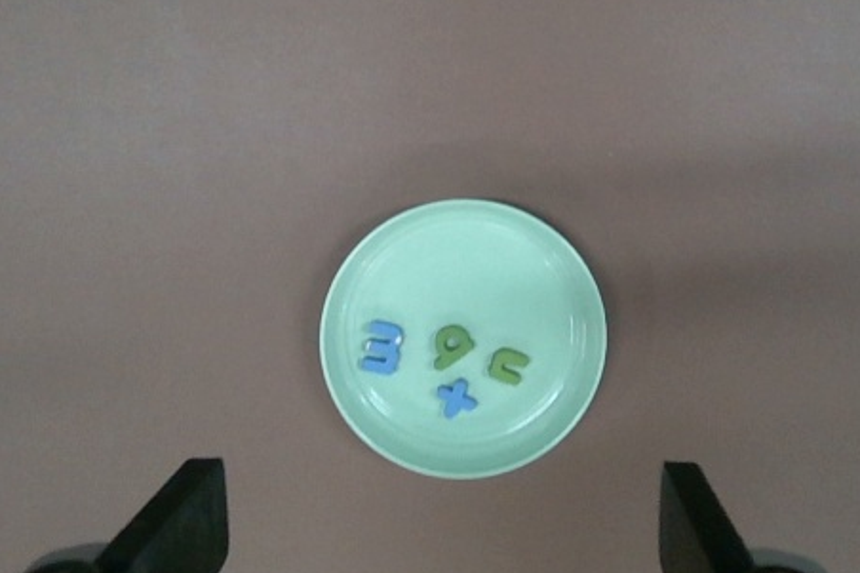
Right now, the green plate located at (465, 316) is 372 mm from the gripper tips.
